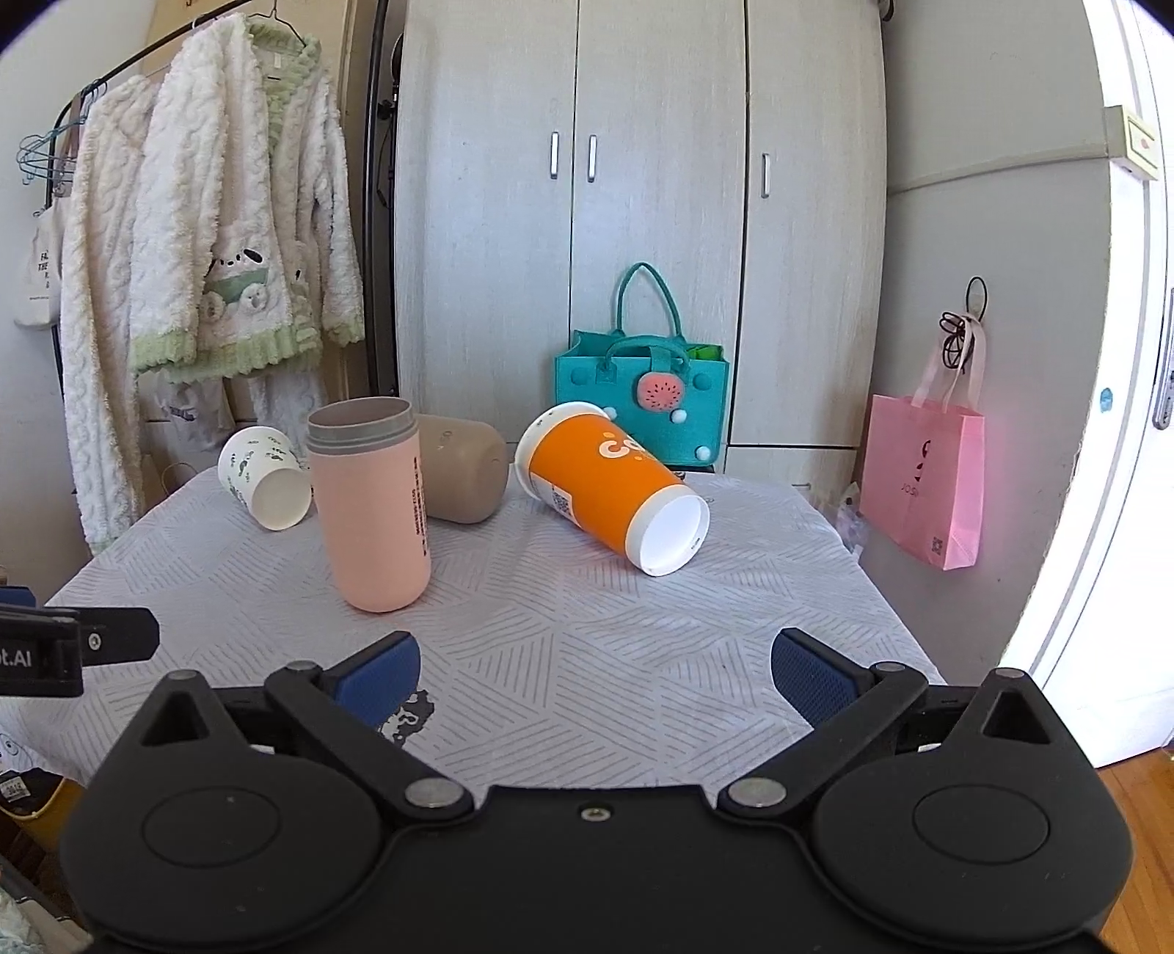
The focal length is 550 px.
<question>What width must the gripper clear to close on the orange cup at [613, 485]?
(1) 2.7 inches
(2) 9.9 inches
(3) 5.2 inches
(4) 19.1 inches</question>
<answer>1</answer>
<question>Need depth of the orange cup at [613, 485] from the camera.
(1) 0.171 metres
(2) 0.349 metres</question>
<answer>2</answer>
